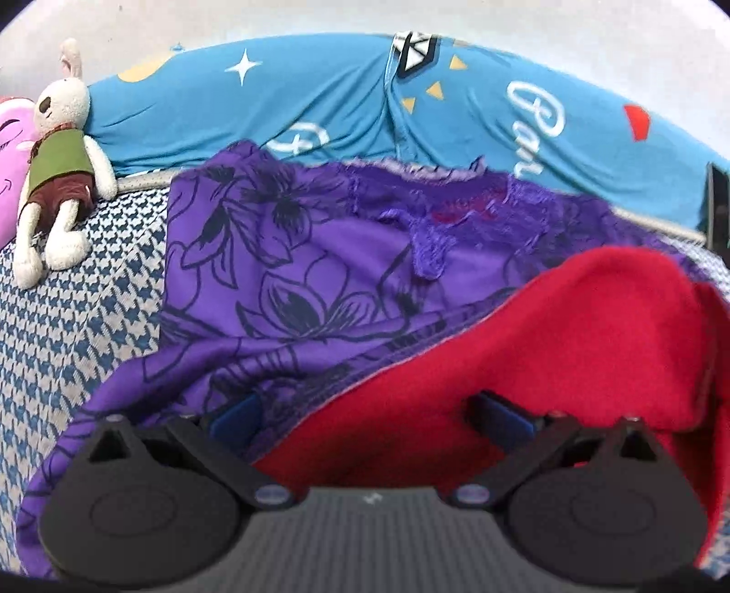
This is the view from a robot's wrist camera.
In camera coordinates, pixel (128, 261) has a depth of 232 millimeters.
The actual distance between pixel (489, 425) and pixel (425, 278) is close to 106 millimeters.
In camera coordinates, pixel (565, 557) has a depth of 39 millimeters.
